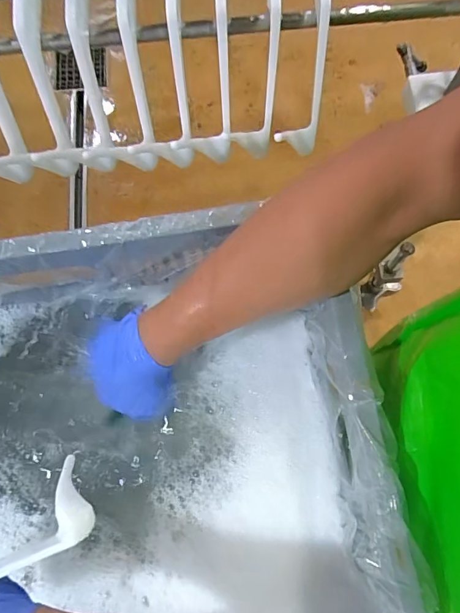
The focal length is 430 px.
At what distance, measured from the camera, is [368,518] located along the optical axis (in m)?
0.282

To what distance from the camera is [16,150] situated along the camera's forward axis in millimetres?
393

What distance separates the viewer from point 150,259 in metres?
0.388

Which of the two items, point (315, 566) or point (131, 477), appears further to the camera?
point (131, 477)

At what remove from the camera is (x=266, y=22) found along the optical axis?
0.370 m

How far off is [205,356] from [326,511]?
0.176 meters

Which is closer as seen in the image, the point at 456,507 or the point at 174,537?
the point at 456,507

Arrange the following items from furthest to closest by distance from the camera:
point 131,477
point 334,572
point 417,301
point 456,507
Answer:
1. point 417,301
2. point 131,477
3. point 334,572
4. point 456,507

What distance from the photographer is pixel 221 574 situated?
0.354 meters

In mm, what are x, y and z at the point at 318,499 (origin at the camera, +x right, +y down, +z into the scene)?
(77, 170, 365)

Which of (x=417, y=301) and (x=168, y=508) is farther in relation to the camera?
(x=417, y=301)

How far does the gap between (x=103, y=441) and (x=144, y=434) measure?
0.040 metres

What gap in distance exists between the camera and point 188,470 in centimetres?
38.6

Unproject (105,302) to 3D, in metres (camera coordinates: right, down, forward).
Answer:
(-0.124, -0.002, 0.426)

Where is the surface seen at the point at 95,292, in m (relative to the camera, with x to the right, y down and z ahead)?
(-0.132, -0.012, 0.424)

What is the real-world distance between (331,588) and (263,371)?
7.46 inches

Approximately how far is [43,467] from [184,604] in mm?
175

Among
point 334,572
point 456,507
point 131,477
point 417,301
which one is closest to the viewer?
point 456,507

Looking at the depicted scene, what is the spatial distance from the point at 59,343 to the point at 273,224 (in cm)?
27.8

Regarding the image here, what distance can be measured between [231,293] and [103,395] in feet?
0.560

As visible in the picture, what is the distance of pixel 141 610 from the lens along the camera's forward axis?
354 millimetres

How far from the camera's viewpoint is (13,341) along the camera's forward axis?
429mm

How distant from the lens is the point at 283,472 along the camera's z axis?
1.229ft
